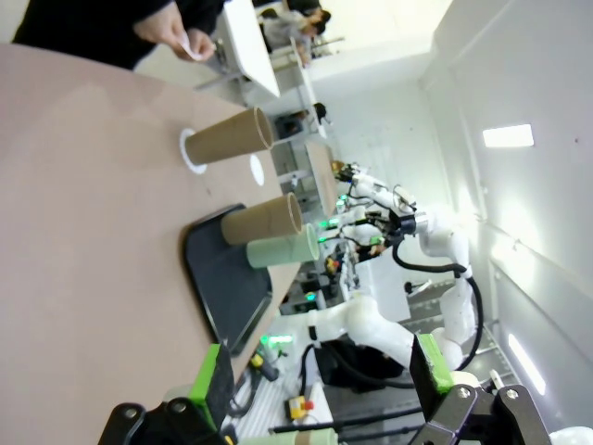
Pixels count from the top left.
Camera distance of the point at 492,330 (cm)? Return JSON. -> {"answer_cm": 393}
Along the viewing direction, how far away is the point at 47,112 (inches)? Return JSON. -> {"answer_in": 12}
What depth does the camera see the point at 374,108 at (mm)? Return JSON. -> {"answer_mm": 5043}
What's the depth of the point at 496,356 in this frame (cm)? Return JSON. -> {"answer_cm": 356}
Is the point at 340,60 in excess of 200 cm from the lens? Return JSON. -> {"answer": true}
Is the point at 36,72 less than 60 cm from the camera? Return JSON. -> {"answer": true}
